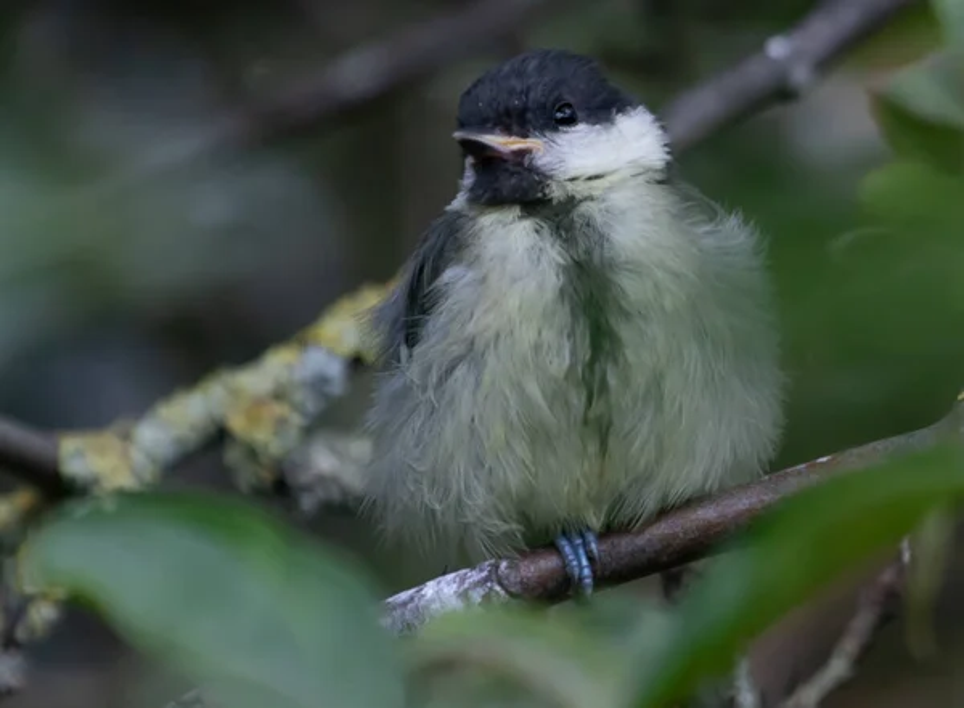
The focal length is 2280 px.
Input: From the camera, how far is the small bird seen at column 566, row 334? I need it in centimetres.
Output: 29.5 centimetres
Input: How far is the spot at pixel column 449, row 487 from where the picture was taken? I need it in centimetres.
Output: 31.6 centimetres
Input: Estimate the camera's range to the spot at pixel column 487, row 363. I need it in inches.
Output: 11.9 inches
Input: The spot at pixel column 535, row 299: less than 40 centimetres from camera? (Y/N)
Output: Y
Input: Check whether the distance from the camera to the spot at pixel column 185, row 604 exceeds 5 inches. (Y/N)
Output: Y
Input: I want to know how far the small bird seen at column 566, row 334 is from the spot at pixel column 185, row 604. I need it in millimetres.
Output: 129 millimetres
